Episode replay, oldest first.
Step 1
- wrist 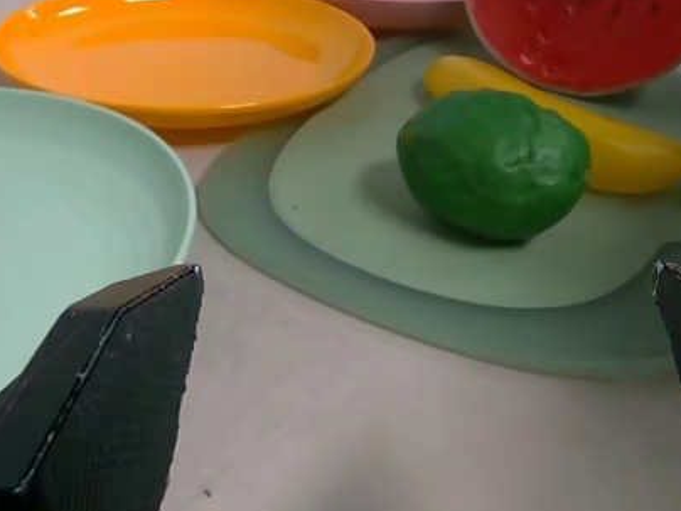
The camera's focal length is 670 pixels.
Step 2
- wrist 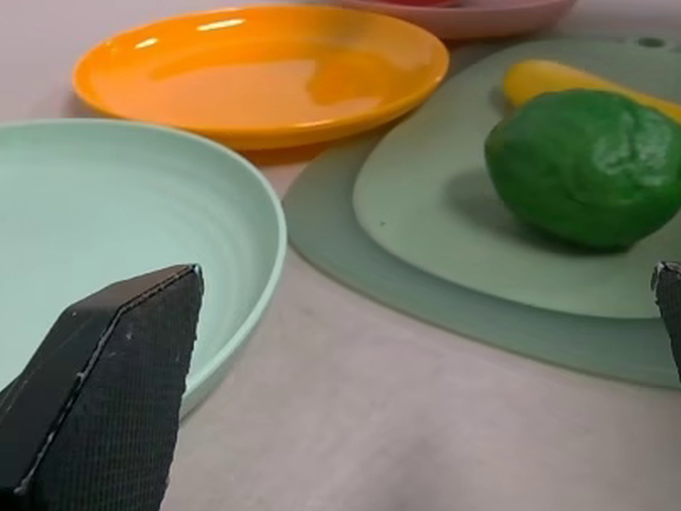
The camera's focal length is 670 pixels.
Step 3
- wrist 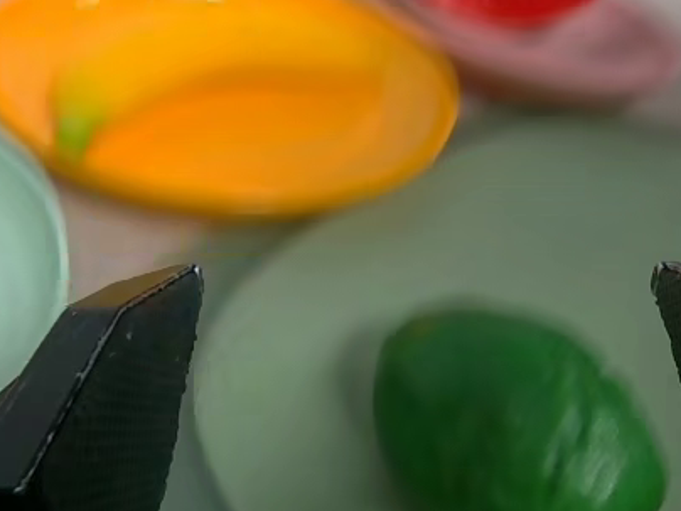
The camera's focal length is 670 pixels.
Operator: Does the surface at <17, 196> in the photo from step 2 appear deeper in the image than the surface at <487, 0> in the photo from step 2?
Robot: No
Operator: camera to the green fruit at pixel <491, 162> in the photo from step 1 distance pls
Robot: I'd say 21.7 centimeters.
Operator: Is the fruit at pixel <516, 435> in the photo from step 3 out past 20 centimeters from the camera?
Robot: No
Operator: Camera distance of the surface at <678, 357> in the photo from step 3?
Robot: About 9.4 centimeters.
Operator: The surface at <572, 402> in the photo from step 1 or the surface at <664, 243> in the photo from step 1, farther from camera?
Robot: The surface at <664, 243> in the photo from step 1, I'd say.
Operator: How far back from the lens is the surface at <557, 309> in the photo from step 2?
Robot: About 20.6 centimeters.
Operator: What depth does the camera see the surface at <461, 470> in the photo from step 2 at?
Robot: It's about 16.5 centimeters away.
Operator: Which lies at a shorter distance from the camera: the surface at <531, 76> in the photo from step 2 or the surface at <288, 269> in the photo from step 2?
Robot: The surface at <288, 269> in the photo from step 2 is nearer.
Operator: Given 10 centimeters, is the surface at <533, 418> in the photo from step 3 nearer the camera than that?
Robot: No
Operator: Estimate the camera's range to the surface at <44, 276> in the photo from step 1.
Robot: Estimated at 21.4 centimeters.
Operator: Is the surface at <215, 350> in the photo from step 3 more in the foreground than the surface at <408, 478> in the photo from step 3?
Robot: No
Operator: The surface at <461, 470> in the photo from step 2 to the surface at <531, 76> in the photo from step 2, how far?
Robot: About 21.6 centimeters.
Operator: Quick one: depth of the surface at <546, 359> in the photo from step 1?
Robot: Approximately 20.2 centimeters.
